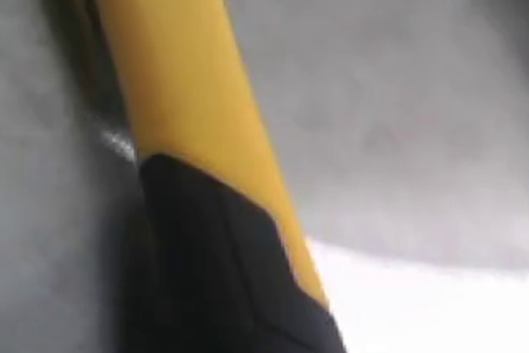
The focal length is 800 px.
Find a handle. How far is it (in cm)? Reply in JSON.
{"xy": [190, 100], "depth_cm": 14.4}
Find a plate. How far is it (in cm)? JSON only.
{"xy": [475, 167], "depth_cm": 20.9}
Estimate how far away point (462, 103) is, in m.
0.21
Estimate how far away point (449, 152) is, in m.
0.21
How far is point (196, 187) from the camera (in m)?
0.14
